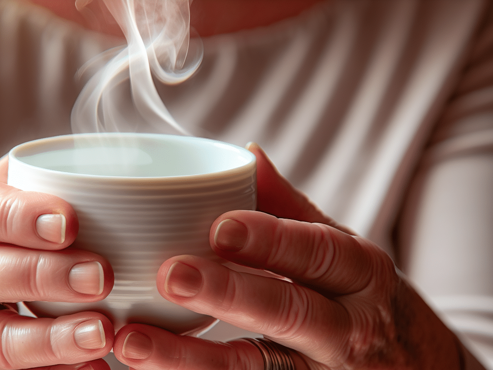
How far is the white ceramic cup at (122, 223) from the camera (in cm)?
59.4
